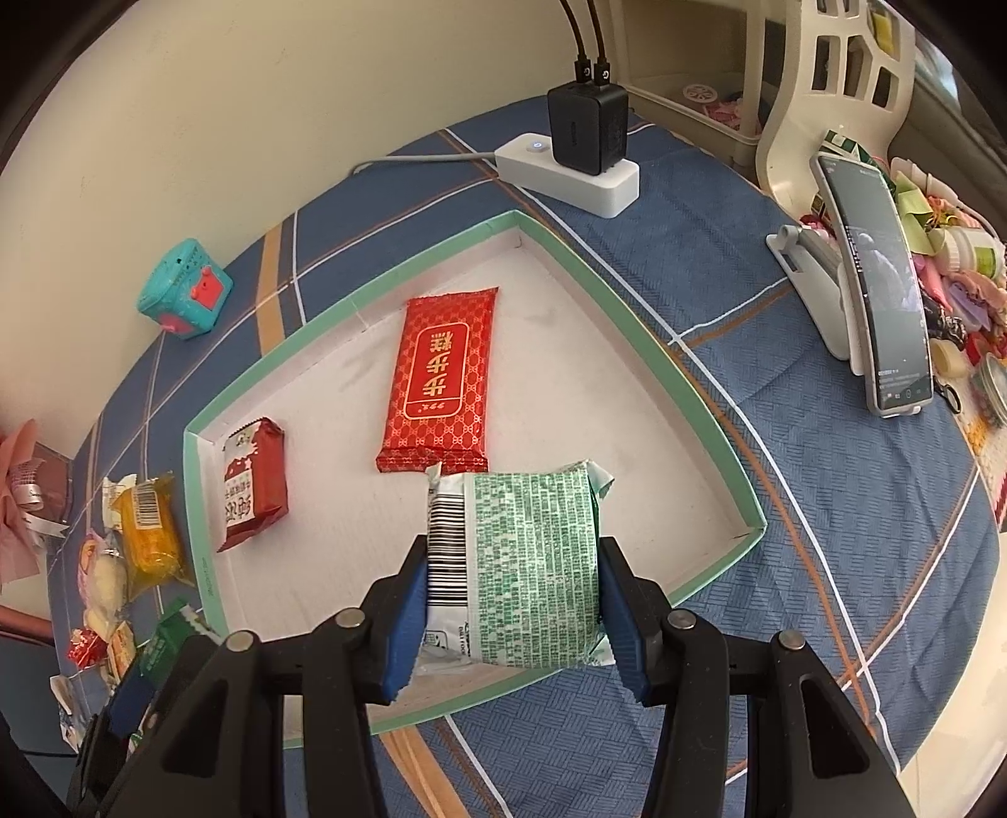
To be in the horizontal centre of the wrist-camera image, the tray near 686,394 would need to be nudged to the left.
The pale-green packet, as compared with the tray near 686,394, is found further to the left in the image.
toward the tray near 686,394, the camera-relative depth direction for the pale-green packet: farther
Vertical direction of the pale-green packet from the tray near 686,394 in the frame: down
